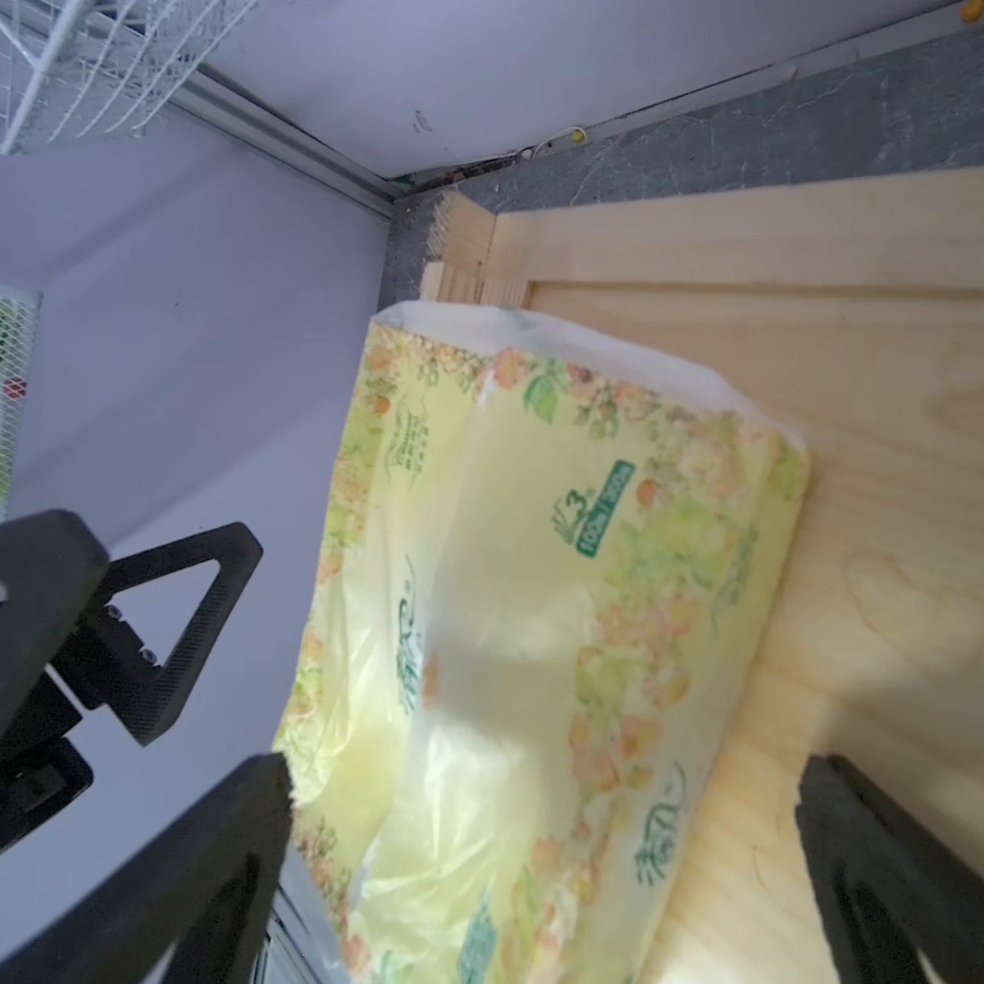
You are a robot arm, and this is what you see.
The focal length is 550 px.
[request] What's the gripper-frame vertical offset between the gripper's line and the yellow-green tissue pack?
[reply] Up: 4.4 centimetres.
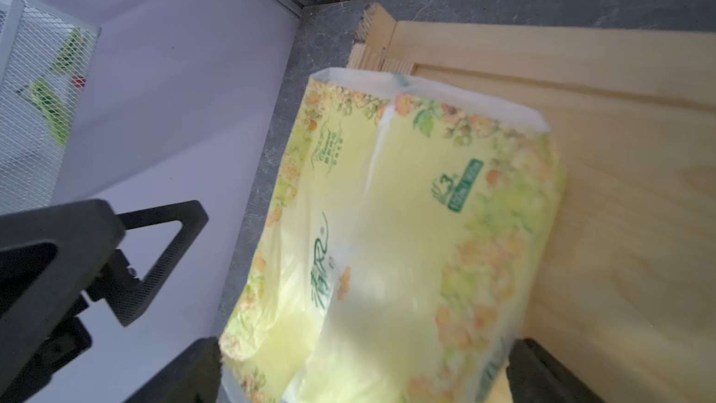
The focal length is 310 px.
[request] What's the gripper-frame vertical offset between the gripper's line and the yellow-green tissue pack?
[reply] Up: 1.2 centimetres.
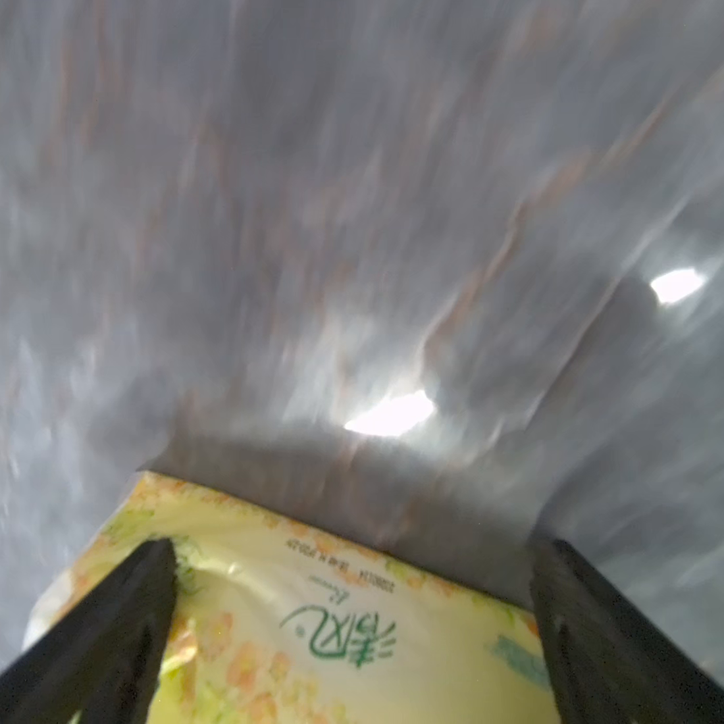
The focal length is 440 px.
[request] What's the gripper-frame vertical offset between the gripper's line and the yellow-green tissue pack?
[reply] Down: 0.3 centimetres.
